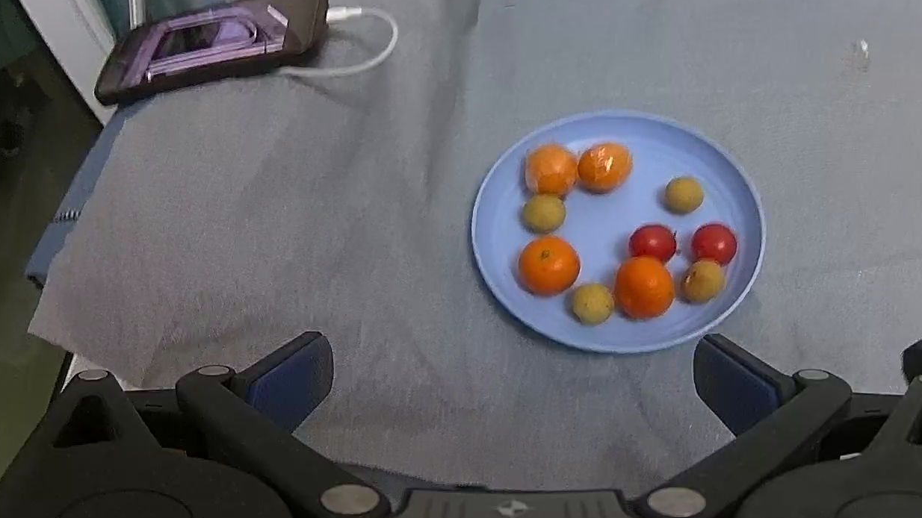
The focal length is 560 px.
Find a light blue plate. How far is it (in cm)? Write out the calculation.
Location: (601, 222)
Endpoints: (471, 232), (764, 232)
Apparent size = 764 - 471 = 293 px
True size ≈ 19.8 cm
Distance from the camera = focal length × true size / apparent size = 560 × 19.8 / 293 = 37.8 cm
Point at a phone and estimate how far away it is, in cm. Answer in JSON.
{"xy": [243, 36], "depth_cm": 30.0}
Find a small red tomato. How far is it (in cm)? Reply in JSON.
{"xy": [713, 242], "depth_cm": 34.5}
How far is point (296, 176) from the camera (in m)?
0.28
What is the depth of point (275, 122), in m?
0.28
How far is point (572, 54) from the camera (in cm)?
52.0
